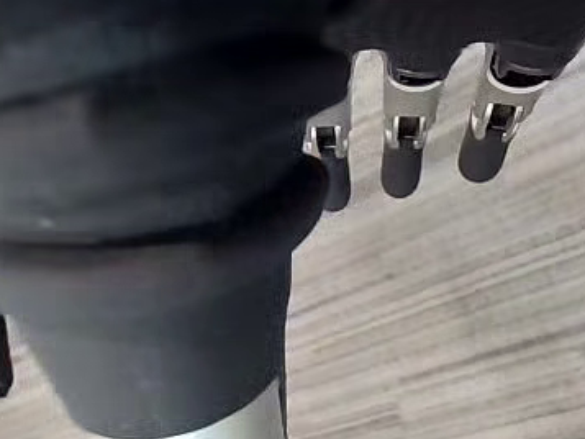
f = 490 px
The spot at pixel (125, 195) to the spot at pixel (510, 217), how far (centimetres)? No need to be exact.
58 cm
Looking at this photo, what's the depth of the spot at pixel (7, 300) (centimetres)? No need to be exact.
It's roughly 6 cm from the lens.
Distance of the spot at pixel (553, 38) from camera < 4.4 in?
Yes
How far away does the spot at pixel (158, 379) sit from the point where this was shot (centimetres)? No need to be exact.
The spot at pixel (158, 379) sits about 7 cm away.
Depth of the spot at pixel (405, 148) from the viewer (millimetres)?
Roughly 170 mm from the viewpoint.
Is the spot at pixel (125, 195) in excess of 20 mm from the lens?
Yes
